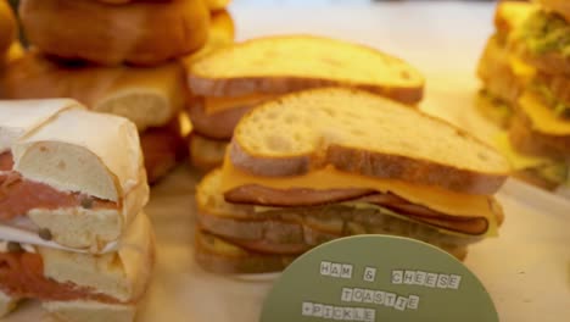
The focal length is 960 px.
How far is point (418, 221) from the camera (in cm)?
43.5
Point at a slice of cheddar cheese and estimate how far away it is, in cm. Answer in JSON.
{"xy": [368, 183], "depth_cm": 42.9}
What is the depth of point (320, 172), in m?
0.434
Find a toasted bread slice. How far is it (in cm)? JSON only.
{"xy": [363, 142], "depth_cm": 43.8}
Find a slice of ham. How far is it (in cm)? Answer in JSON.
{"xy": [356, 196], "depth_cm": 42.8}
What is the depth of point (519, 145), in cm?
54.8
